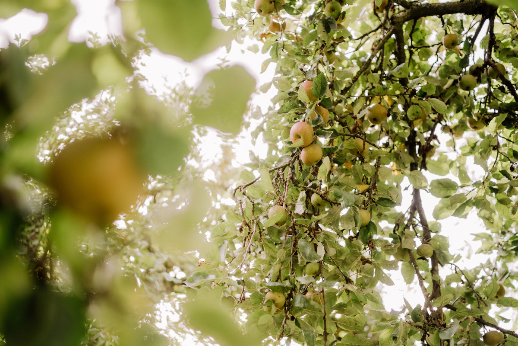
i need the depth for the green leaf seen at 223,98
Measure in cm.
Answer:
About 29.1 cm.
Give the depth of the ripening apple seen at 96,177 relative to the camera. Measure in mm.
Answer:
About 277 mm.
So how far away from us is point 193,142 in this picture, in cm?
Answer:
About 30.2 cm.
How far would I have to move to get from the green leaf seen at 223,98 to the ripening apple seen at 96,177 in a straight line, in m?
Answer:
About 0.107 m.
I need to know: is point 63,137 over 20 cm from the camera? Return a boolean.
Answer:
True
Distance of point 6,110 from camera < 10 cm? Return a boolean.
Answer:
False
